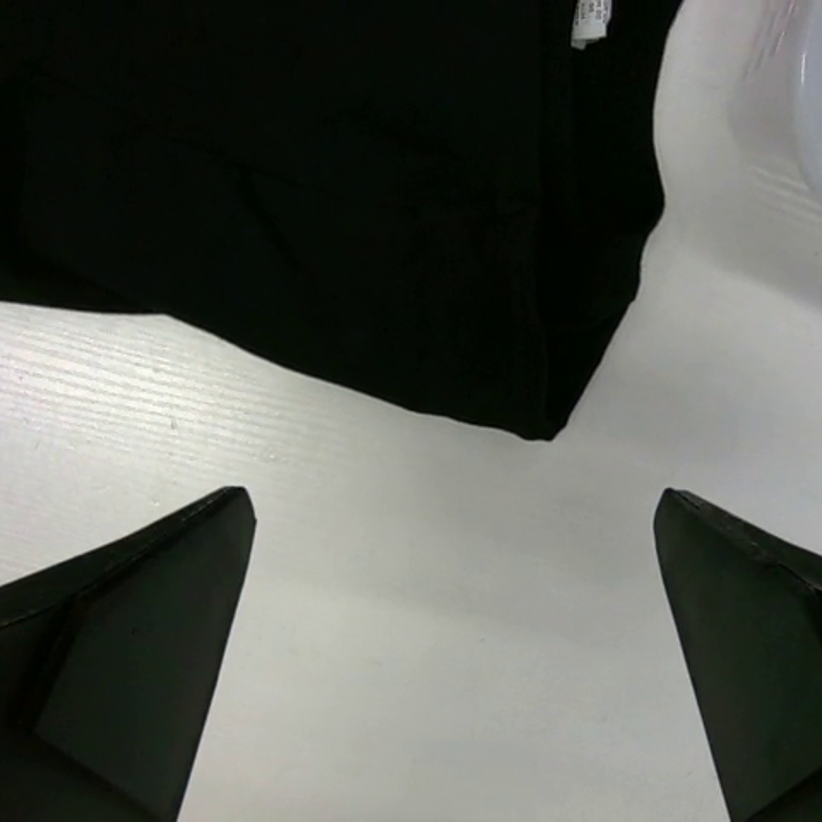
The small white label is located 17.1 centimetres from the end effector's fingertips.
